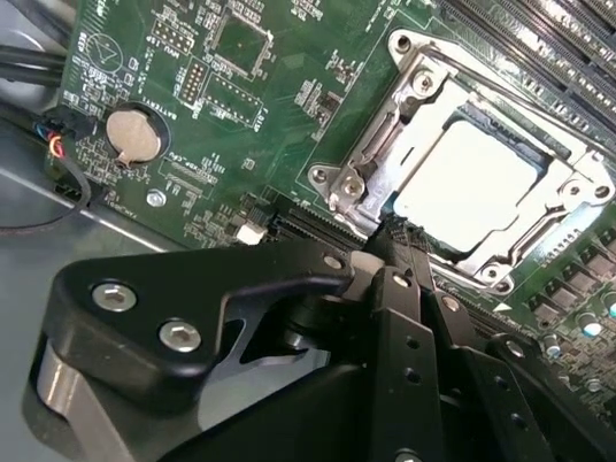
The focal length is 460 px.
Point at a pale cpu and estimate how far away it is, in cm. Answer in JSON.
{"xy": [466, 184], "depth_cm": 16.8}
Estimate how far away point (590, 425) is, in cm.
9.8
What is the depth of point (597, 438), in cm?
9.4
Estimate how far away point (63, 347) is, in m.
0.067
